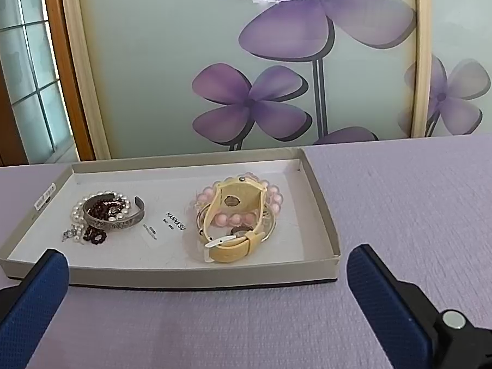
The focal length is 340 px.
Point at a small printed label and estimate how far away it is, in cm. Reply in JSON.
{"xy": [165, 228], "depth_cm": 32.1}
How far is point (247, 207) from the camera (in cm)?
31.6
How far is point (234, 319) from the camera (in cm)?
21.7
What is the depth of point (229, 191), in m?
0.31
